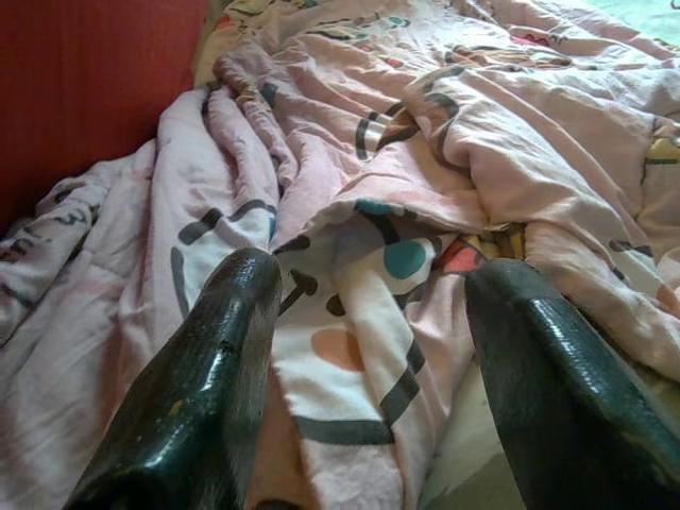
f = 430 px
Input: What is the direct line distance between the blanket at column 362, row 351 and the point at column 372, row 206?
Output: 8.8 centimeters.
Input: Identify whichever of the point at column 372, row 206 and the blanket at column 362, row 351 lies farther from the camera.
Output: The point at column 372, row 206.
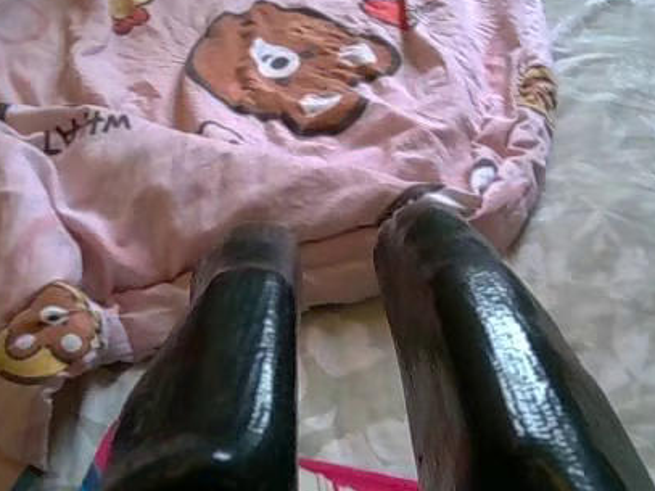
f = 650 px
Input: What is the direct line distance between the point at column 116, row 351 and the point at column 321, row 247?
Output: 14.5 centimeters.
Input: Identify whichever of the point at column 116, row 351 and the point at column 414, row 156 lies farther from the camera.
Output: The point at column 414, row 156.
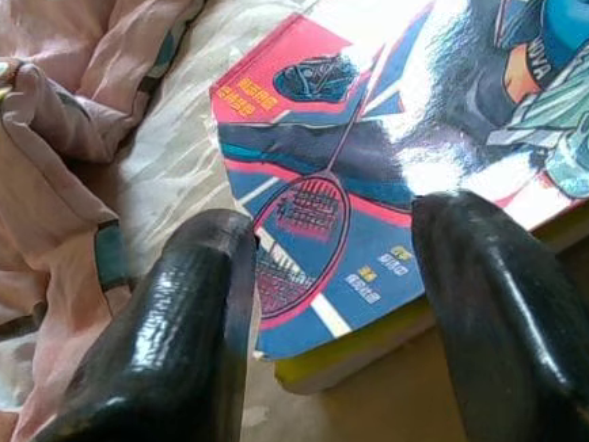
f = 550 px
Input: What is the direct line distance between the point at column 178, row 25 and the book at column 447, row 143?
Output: 22.5 centimeters.
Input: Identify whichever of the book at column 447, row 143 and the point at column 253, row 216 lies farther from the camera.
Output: The point at column 253, row 216.
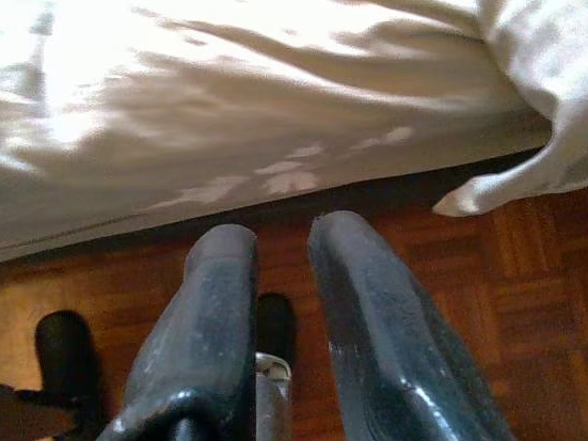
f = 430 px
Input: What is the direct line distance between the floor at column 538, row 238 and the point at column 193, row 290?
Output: 77.1 centimeters.
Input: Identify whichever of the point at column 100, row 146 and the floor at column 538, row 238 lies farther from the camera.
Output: The floor at column 538, row 238.
